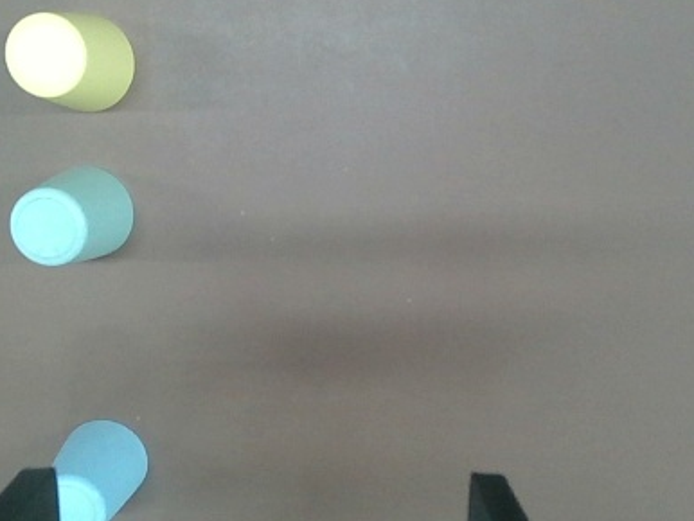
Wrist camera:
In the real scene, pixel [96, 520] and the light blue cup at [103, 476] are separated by 0.032 m, point to point.
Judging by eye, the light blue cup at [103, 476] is 0.541 m from the camera.
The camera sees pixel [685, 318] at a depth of 0.587 m.
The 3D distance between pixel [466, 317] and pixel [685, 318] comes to 0.181 m.
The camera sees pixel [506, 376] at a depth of 0.596 m.
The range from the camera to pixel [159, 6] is 0.530 m.
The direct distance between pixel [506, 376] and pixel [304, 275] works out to 0.190 m.
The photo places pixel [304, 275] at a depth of 0.576 m.
